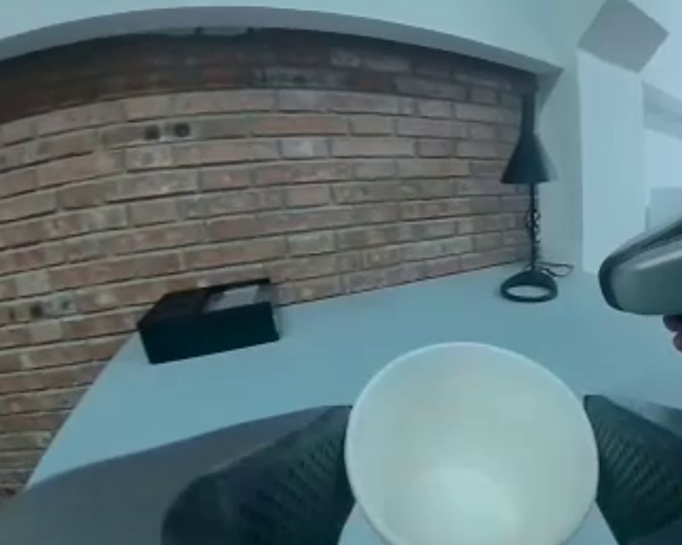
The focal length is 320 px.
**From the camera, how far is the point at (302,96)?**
76.5 cm

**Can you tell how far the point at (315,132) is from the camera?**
79.0 cm

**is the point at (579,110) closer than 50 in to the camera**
yes

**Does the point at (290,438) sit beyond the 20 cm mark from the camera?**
no

